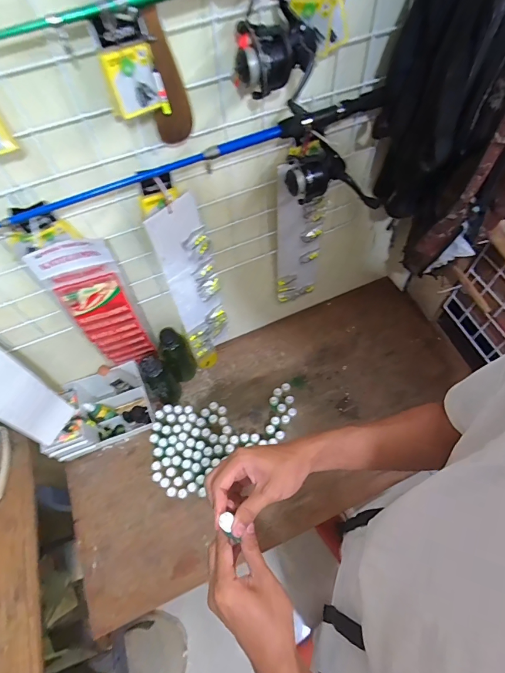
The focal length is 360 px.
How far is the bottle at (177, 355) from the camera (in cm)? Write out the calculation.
Edges: (164, 328), (190, 380)
Physical size ≈ 14.2 cm
Size in pixels = √((190 - 164)² + (380 - 328)²) = 58 px
Distance = focal length · physical size / size in pixels = 360 · 14.2 / 58 = 88.1 cm
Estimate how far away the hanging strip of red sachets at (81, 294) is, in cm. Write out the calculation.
Edges: (54, 242), (144, 357)
Physical size ≈ 27.7 cm
Size in pixels = √((144 - 54)² + (357 - 242)²) = 146 px
Distance = focal length · physical size / size in pixels = 360 · 27.7 / 146 = 68.3 cm
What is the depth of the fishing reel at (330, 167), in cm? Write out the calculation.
Edges: (308, 131), (376, 209)
Physical size ≈ 16.1 cm
Size in pixels = √((376 - 308)² + (209 - 131)²) = 103 px
Distance = focal length · physical size / size in pixels = 360 · 16.1 / 103 = 56.3 cm
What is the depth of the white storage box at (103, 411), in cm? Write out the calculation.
Edges: (39, 448), (152, 407)
Physical size ≈ 28.4 cm
Size in pixels = √((152 - 39)² + (448 - 407)²) = 120 px
Distance = focal length · physical size / size in pixels = 360 · 28.4 / 120 = 85.2 cm
